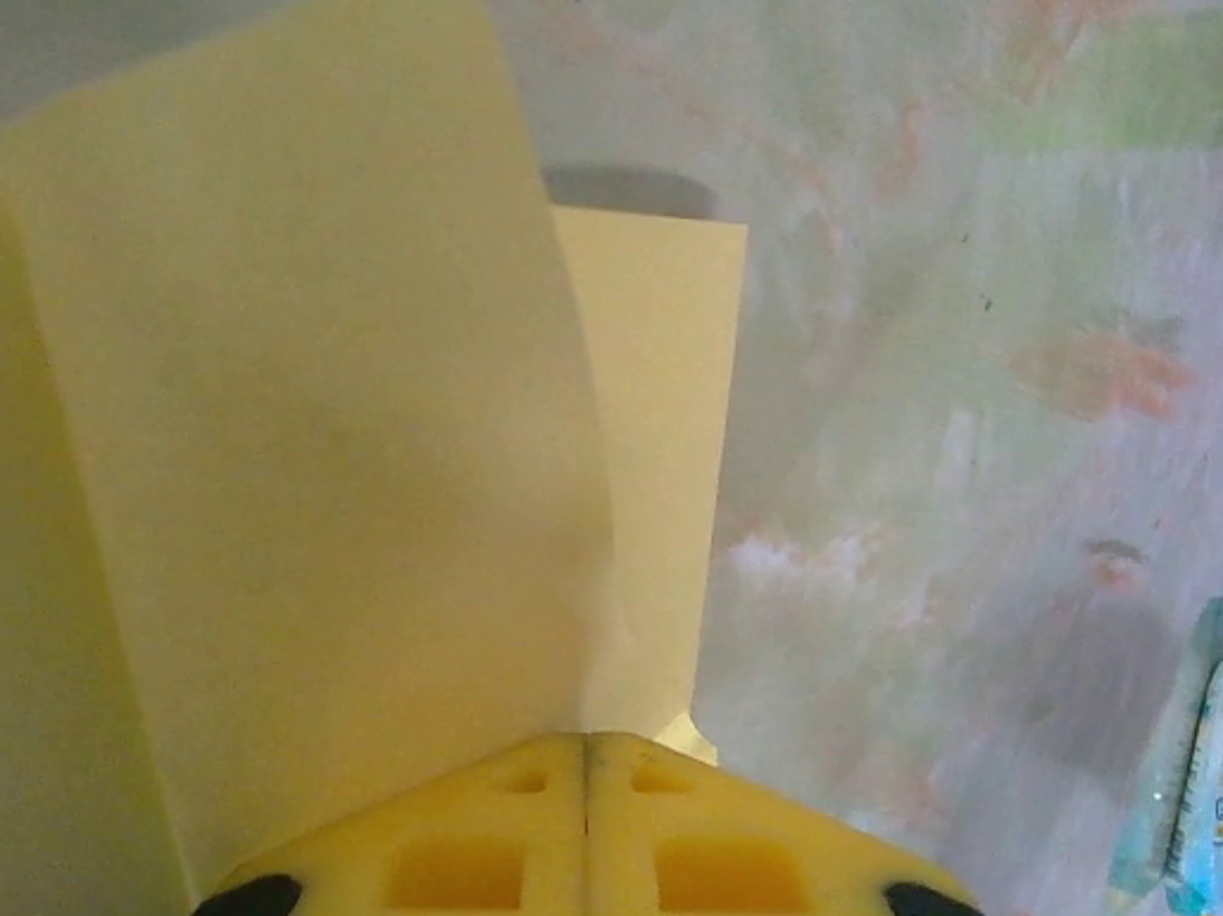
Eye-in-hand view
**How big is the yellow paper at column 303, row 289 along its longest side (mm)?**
Judging from the image, the yellow paper at column 303, row 289 is about 57 mm long.

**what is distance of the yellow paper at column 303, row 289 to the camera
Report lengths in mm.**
The yellow paper at column 303, row 289 lies at roughly 62 mm from the camera.

